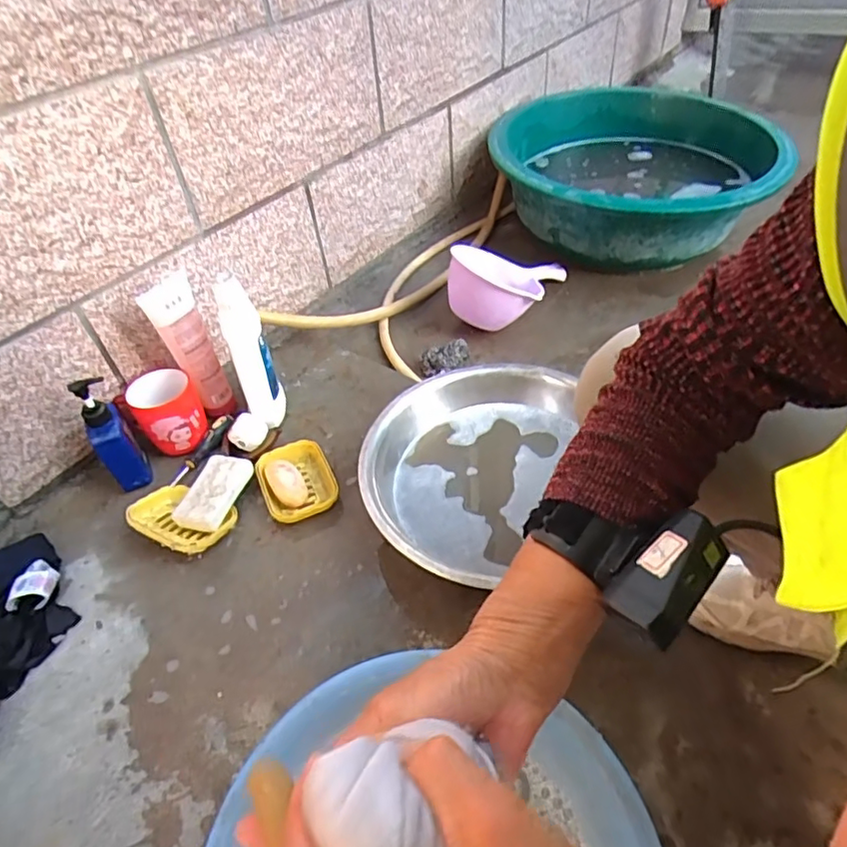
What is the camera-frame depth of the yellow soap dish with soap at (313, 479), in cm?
75.8
